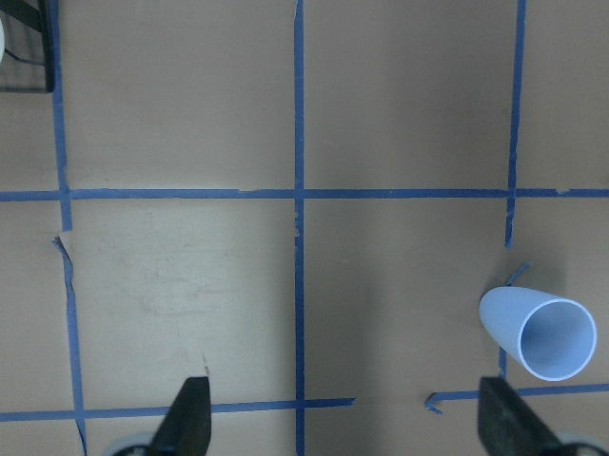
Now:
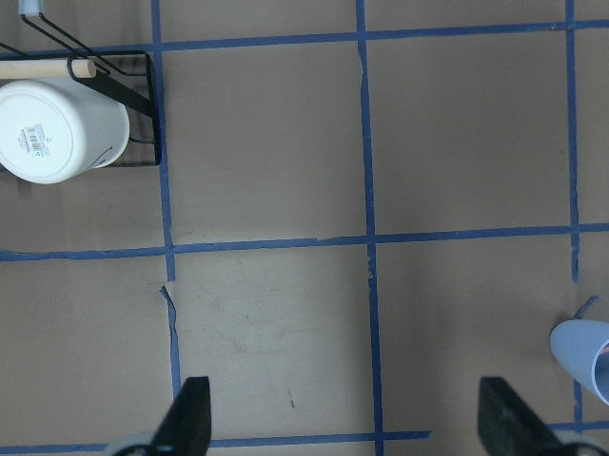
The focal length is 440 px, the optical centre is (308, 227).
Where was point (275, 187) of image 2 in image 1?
[193, 128]
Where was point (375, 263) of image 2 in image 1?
[302, 220]
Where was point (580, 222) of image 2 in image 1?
[518, 187]
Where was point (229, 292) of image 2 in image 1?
[136, 246]
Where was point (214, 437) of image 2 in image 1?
[119, 406]
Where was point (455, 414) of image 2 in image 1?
[379, 381]
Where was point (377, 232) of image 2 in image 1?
[306, 186]
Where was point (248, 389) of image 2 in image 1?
[157, 354]
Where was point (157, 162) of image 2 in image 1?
[49, 89]
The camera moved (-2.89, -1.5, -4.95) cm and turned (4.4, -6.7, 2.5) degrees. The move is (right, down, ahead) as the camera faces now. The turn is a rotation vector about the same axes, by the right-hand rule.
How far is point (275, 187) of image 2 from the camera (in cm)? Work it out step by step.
Same point in image 1: (193, 128)
Lens distortion: small
Corrected for the turn = (193, 128) rotated by (-4.4, 6.7, -2.5) degrees = (244, 169)
Disparity in x = 244 - 275 = -31 px
Pixels from centre = 244 - 308 = -64 px
Depth = (focal length * move right - pixels from centre * move ahead) / disparity = (440 * (-2.89) - (-64) * (-4.95)) / (-31) = (-1271.6 - 316.8) / (-31) = -1588.4 / (-31) = 51.2 cm
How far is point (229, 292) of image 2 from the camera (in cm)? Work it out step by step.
Same point in image 1: (136, 246)
Lens distortion: small
Corrected for the turn = (136, 246) rotated by (-4.4, 6.7, -2.5) degrees = (194, 285)
Disparity in x = 194 - 229 = -35 px
Pixels from centre = 194 - 308 = -114 px
Depth = (focal length * move right - pixels from centre * move ahead) / disparity = (440 * (-2.89) - (-114) * (-4.95)) / (-35) = (-1271.6 - 564.3) / (-35) = -1835.9 / (-35) = 52.5 cm
